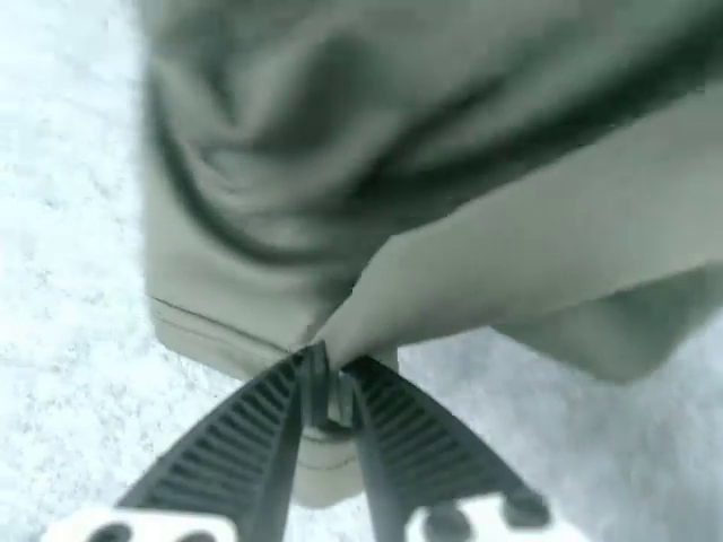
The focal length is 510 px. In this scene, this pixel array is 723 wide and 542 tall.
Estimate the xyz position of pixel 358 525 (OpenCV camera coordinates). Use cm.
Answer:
(0.0, 10.8, 21.7)

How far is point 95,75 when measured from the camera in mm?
196

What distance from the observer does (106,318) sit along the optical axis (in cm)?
21.7

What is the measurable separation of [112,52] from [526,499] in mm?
203

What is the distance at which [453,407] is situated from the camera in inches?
7.90

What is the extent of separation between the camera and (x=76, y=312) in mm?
219

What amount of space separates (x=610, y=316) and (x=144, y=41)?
19.0cm

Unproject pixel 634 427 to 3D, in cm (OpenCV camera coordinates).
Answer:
(10.3, 5.8, 19.2)

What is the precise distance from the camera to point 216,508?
79mm

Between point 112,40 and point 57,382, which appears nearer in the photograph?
point 112,40

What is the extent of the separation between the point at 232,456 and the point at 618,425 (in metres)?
0.160

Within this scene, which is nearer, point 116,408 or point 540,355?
point 540,355

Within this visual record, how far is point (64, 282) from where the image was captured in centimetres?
21.7

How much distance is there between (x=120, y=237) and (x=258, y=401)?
0.135 metres

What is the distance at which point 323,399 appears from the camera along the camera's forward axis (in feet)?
0.401

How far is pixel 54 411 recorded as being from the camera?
9.04 inches

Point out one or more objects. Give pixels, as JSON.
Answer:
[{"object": "olive shirt", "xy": [395, 192]}]

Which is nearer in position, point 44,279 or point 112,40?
point 112,40
